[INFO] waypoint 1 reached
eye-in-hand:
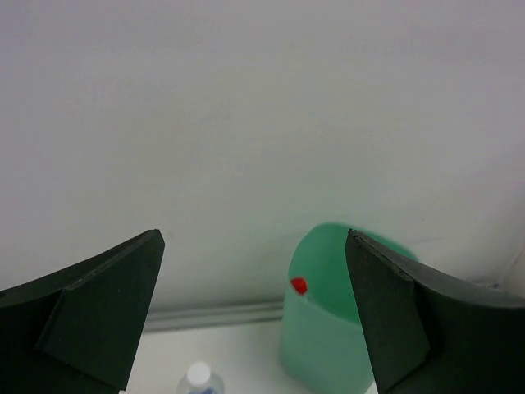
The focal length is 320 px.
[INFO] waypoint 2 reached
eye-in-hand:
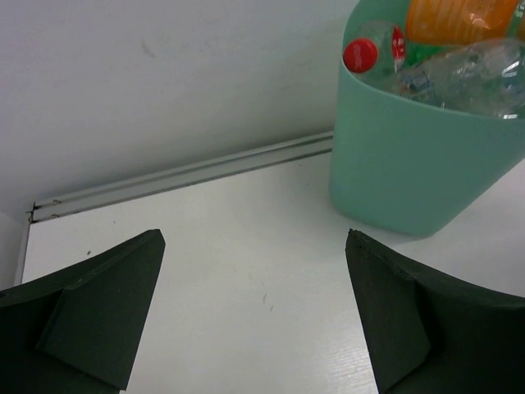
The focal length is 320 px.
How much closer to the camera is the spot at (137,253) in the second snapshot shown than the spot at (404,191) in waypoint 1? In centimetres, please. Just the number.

55.6

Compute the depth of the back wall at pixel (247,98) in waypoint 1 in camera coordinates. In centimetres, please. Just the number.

51.9

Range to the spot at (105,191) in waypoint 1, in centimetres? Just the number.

57.3

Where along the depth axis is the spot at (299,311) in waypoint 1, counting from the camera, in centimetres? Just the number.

49.6

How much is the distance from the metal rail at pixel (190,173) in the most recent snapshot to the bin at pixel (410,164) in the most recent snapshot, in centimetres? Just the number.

37.8

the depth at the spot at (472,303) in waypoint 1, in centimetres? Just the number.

6.3

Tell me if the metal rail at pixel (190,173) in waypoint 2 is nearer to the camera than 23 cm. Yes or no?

no

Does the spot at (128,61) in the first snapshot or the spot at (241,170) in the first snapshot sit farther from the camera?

spot at (241,170) in the first snapshot

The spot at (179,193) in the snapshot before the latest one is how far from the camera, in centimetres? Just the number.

59.9

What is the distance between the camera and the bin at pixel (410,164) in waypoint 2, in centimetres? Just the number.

33.0

